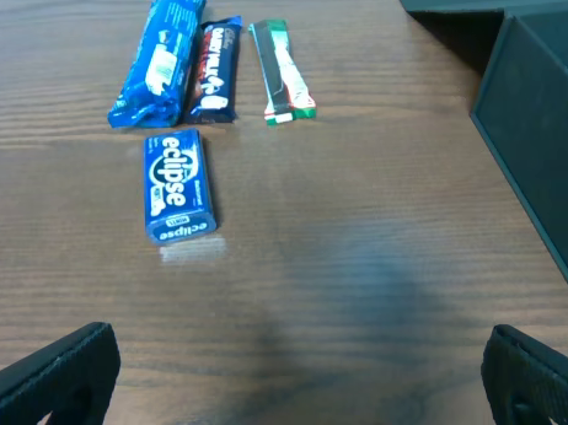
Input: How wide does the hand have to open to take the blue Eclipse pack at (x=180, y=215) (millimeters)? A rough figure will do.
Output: 37mm
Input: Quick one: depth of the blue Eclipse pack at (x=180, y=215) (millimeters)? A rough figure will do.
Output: 234mm
